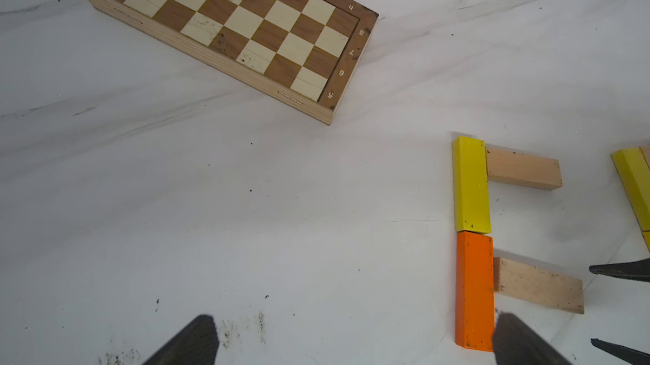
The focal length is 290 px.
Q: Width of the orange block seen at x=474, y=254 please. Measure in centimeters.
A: 3.2 centimeters
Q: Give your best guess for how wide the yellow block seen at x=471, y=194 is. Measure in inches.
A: 1.3 inches
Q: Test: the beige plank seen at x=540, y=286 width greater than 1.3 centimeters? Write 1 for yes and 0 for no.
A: 1
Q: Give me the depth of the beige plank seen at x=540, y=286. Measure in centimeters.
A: 26.4 centimeters
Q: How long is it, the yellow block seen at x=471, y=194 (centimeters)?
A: 8.8 centimeters
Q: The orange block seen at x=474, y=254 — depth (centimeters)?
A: 25.9 centimeters
